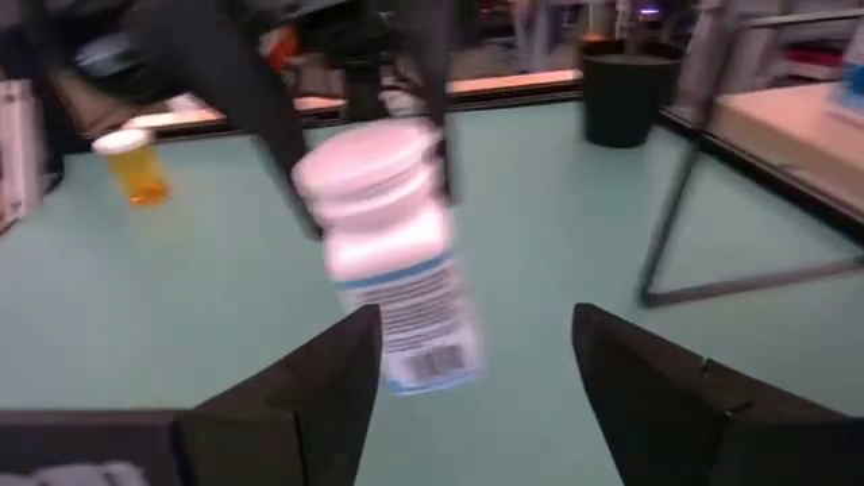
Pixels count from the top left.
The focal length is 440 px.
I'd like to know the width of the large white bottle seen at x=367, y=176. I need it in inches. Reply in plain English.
Maybe 1.4 inches.
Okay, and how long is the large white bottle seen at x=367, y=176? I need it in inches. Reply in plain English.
3.4 inches, roughly.
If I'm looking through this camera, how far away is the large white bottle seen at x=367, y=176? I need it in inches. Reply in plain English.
Roughly 4.4 inches.
